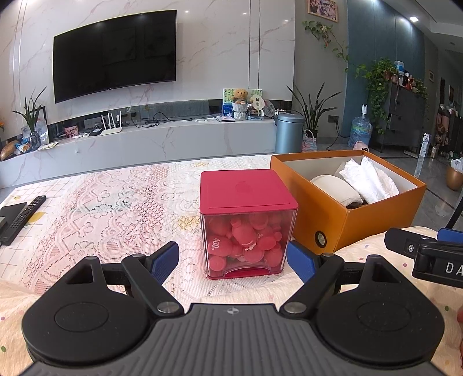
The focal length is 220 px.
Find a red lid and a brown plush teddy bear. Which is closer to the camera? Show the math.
Red lid: pixel (229, 191), depth ≈ 27.2 cm
Brown plush teddy bear: pixel (240, 94), depth ≈ 179.4 cm
Comparison: 27.2 < 179.4
Answer: red lid
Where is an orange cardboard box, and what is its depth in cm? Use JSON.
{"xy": [327, 226], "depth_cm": 27.4}
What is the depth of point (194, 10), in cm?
138.3
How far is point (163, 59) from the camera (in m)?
1.485
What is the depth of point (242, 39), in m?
1.624
